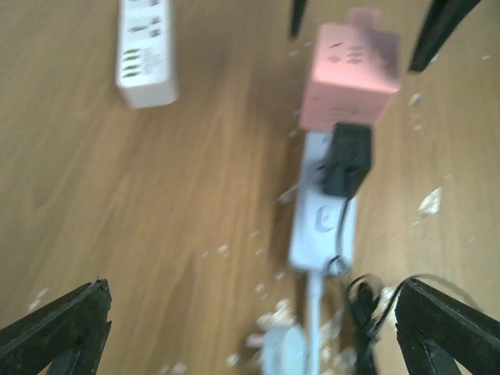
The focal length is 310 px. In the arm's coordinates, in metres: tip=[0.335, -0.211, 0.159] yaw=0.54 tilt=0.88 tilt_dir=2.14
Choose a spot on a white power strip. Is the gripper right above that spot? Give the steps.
White power strip: pixel (146, 80)
Spot straight below the gripper: (259, 319)
Offset right in the picture ≈ -0.100 m
Offset up in the picture ≈ 0.207 m
Picture right, in the arm's axes = (cos(yaw), sin(yaw)) = (cos(0.54), sin(0.54)) = (0.858, 0.514)
Picture up, in the arm's axes = (-sin(yaw), cos(yaw)) = (-0.514, 0.858)
Move = offset right * picture right + offset up * picture up = -0.100 * (0.858, 0.514) + 0.207 * (-0.514, 0.858) = (-0.192, 0.126) m
Goal = tip + move = (0.335, -0.211) + (-0.192, 0.126) = (0.143, -0.085) m
Length of the move = sqrt((-0.192)^2 + 0.126^2) = 0.230 m
Lined up (within 0.02 m)? 0.230 >= 0.02, so no
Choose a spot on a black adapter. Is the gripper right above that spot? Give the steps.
Black adapter: pixel (348, 163)
Spot straight below the gripper: (259, 319)
Offset right in the picture ≈ 0.059 m
Offset up in the picture ≈ 0.087 m
Picture right, in the arm's axes = (cos(yaw), sin(yaw)) = (cos(0.54), sin(0.54)) = (0.858, 0.514)
Picture up, in the arm's axes = (-sin(yaw), cos(yaw)) = (-0.514, 0.858)
Move = offset right * picture right + offset up * picture up = 0.059 * (0.858, 0.514) + 0.087 * (-0.514, 0.858) = (0.006, 0.105) m
Goal = tip + move = (0.335, -0.211) + (0.006, 0.105) = (0.341, -0.106) m
Length of the move = sqrt(0.006^2 + 0.105^2) = 0.105 m
Lined up (within 0.02 m)? 0.105 >= 0.02, so no
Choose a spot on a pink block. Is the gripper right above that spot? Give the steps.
Pink block: pixel (353, 83)
Spot straight below the gripper: (259, 319)
Offset right in the picture ≈ 0.068 m
Offset up in the picture ≈ 0.143 m
Picture right, in the arm's axes = (cos(yaw), sin(yaw)) = (cos(0.54), sin(0.54)) = (0.858, 0.514)
Picture up, in the arm's axes = (-sin(yaw), cos(yaw)) = (-0.514, 0.858)
Move = offset right * picture right + offset up * picture up = 0.068 * (0.858, 0.514) + 0.143 * (-0.514, 0.858) = (-0.015, 0.158) m
Goal = tip + move = (0.335, -0.211) + (-0.015, 0.158) = (0.320, -0.053) m
Length of the move = sqrt((-0.015)^2 + 0.158^2) = 0.159 m
Lined up (within 0.02 m)? 0.159 >= 0.02, so no
